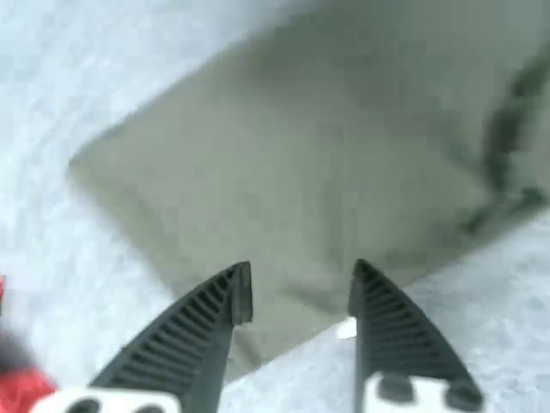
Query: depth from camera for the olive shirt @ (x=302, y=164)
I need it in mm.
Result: 208 mm
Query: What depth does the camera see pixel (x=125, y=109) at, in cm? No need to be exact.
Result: 20 cm
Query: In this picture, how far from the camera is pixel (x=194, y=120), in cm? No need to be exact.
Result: 20 cm
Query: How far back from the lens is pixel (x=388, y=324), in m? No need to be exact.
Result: 0.10 m
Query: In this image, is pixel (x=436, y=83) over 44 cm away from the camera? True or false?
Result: false
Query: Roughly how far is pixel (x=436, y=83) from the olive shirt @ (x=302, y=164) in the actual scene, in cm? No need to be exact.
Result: 8 cm
